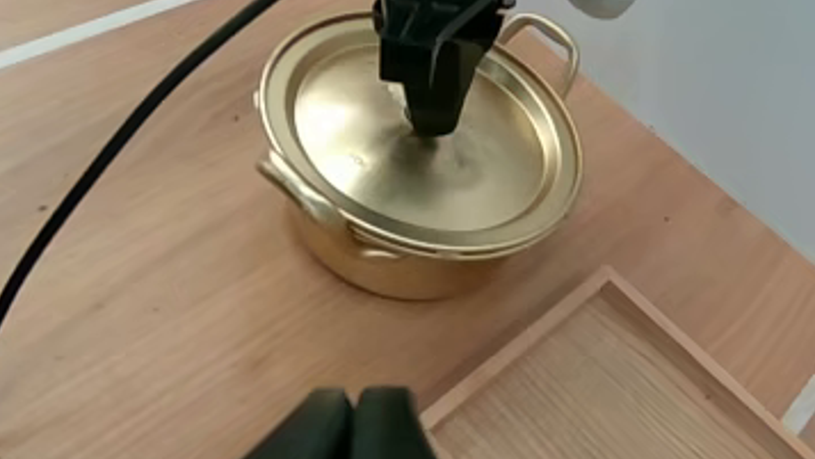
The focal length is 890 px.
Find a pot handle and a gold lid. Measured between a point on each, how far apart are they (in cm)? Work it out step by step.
Pot handle: at (574, 53), depth: about 50.9 cm
Gold lid: at (482, 190), depth: about 43.9 cm
Offset in the image plane: about 9.5 cm
Depth offset = 50.9 - 43.9 = 7.0 cm
Straight-line distance = sqrt(offset in the image plane^2 + depth offset^2) = sqrt(9.5^2 + 7.0^2) = 11.8 cm
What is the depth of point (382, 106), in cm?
45.6
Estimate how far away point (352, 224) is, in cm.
39.7
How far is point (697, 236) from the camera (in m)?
0.56
